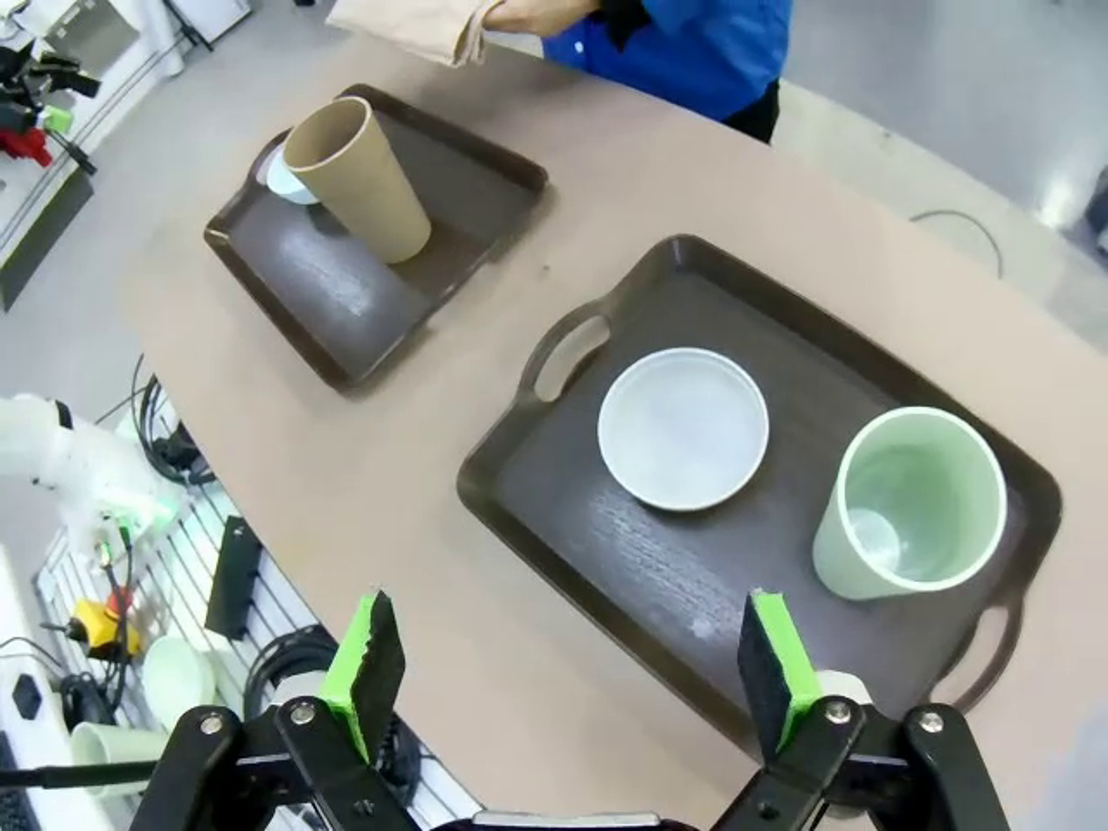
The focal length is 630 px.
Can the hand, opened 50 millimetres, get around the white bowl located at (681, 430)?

No

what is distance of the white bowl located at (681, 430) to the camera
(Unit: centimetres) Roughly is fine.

45 centimetres

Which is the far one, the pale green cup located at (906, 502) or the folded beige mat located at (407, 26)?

The folded beige mat

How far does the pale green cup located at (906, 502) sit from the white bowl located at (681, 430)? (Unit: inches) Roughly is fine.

7 inches

